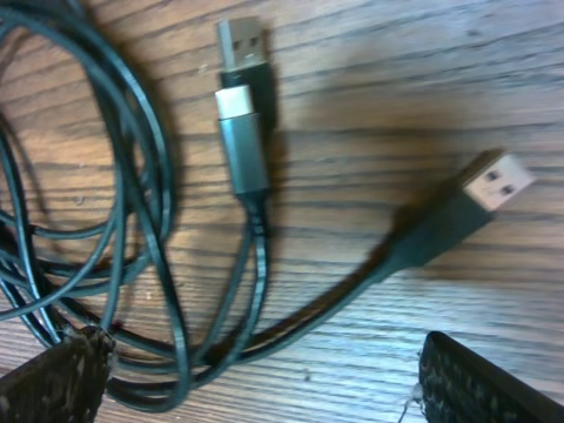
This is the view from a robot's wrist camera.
I need to move sideways to line up with the black USB plug located at (246, 68), and the move is 0.007 meters left.
In the wrist view, the vertical jog that puts the tool tip in line with the black USB plug located at (246, 68) is 0.063 meters up.
